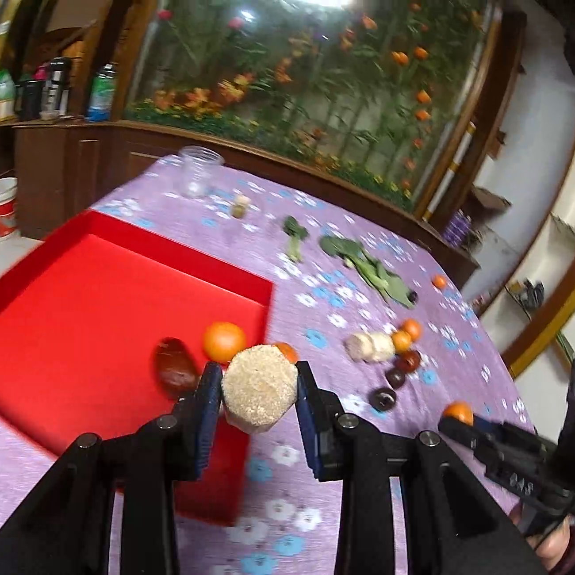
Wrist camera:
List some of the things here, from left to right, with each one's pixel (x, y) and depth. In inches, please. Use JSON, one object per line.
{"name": "clear glass jar", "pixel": [200, 164], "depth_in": 16.7}
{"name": "green broccoli", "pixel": [297, 233], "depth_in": 18.8}
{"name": "green leafy vegetable", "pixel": [372, 271], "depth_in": 18.2}
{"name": "dark purple round fruit", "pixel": [382, 399], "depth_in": 9.2}
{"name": "dark purple round fruit", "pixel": [396, 377], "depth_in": 10.4}
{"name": "dark purple round fruit", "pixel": [408, 361], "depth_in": 11.1}

